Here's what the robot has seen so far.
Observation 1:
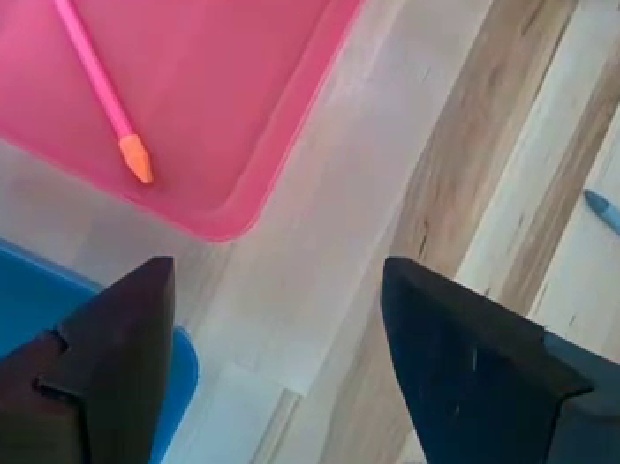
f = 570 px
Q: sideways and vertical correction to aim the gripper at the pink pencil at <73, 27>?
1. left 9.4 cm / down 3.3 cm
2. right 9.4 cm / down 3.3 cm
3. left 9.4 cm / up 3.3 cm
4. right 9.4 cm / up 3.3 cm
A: 3. left 9.4 cm / up 3.3 cm
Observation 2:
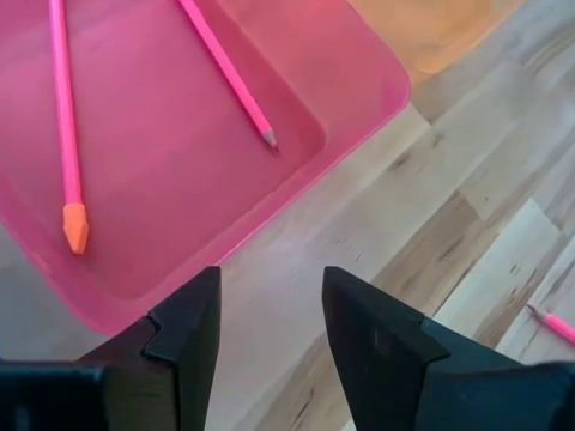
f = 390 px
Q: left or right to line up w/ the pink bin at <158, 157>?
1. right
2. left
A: 2. left
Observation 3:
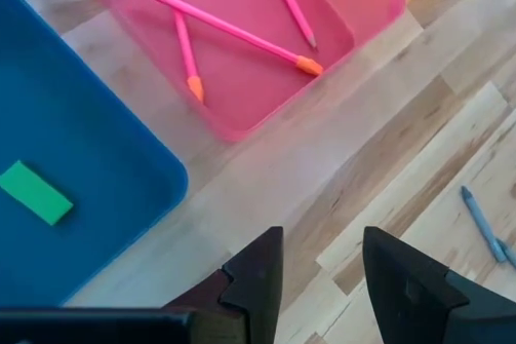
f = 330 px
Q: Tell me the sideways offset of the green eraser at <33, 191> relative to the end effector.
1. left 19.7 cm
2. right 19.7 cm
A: 1. left 19.7 cm
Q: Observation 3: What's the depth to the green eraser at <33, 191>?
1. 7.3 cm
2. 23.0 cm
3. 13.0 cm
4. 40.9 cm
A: 2. 23.0 cm
